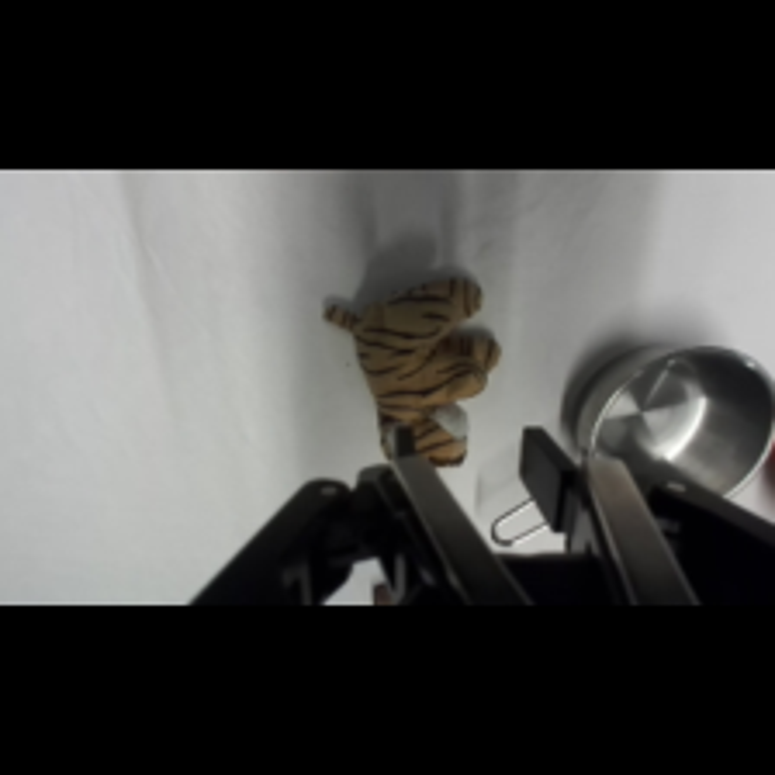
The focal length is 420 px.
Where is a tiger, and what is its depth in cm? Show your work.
Position in the image: (413, 358)
Opposite edges: (400, 296), (460, 465)
Apparent size = sqrt((460 - 400)**2 + (465 - 296)**2) = 179 px
True size ~ 11.9 cm
Depth = focal length * true size / apparent size = 420 * 11.9 / 179 = 27.9 cm
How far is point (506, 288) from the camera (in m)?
0.301
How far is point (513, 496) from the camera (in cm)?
35.9
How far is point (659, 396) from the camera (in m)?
0.330
